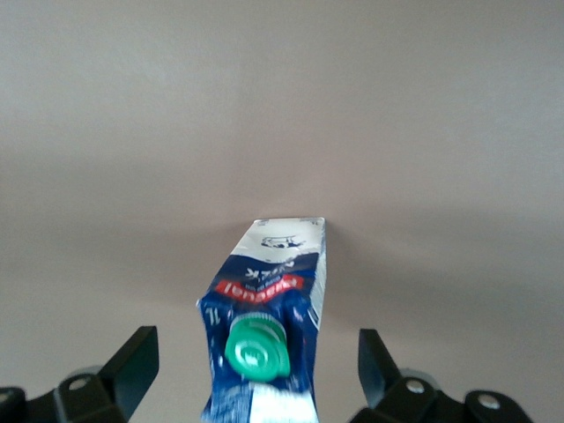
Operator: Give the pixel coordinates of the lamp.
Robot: I can't find the lamp in this picture.
